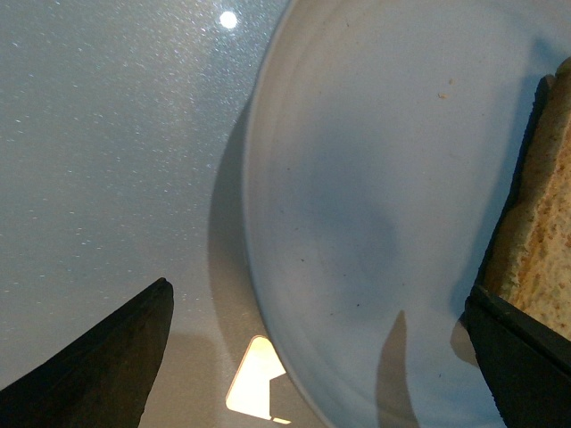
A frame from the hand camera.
the bread located at (535, 249) to the plate located at (358, 178) straight line (cm) = 6.6
depth reading for the bread located at (535, 249) (cm) = 12.1
sensor-to-spot at (461, 52) distance (cm) = 13.5
nearer item, the spot at (18, 22) vs the spot at (499, 16) = spot at (18, 22)
the plate located at (358, 178) camera distance (cm) = 12.2
the spot at (438, 237) camera distance (cm) = 13.2
far object the spot at (489, 81) vs the spot at (321, 33) = spot at (489, 81)
lens-to-spot at (17, 37) distance (cm) = 10.3
